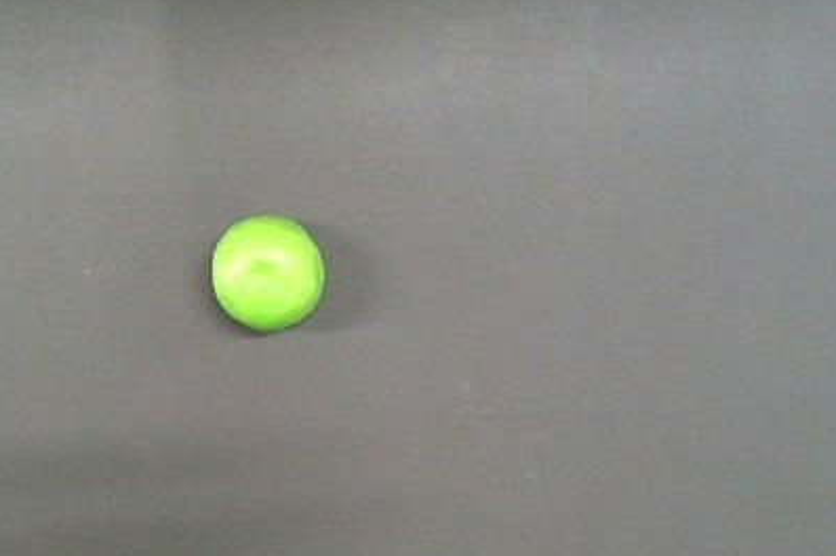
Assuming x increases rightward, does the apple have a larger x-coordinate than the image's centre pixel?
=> no
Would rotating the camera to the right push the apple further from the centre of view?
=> yes
